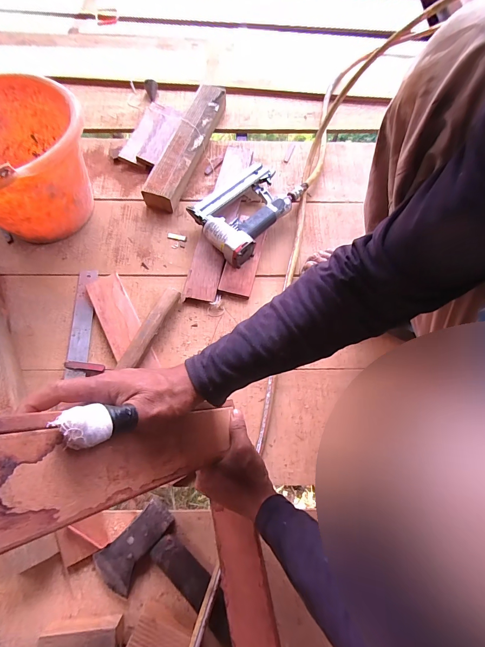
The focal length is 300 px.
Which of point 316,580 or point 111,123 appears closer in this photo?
point 316,580

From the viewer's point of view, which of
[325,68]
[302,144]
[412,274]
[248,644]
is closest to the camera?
[412,274]

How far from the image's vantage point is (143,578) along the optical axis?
446 millimetres

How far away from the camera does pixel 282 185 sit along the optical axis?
726mm

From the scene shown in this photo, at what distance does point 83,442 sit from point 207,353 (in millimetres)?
140

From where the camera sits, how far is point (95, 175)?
2.439 ft

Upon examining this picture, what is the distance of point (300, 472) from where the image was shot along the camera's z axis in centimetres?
50.3

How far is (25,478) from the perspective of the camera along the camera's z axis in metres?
0.190

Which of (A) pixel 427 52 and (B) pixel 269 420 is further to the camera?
(B) pixel 269 420

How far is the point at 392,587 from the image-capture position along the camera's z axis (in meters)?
0.240

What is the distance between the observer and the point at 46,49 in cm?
92.7

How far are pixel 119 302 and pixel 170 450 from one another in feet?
1.207

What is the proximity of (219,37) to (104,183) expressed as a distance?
68.0 cm

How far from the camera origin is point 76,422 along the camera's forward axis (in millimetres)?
208

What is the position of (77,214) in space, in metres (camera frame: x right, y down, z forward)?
(-0.345, -0.228, 0.636)

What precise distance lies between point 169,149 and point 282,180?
0.898 ft

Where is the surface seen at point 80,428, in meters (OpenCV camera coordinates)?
(-0.110, 0.072, 0.207)

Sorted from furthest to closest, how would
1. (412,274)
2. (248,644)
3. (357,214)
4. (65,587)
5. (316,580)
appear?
(357,214) → (65,587) → (248,644) → (316,580) → (412,274)

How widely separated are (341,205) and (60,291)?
637 mm

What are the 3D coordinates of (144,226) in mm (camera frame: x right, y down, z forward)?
(-218, -216, 676)

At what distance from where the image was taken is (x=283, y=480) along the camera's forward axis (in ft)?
1.634

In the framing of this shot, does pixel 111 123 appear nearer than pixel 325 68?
Yes

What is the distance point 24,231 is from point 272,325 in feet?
1.868
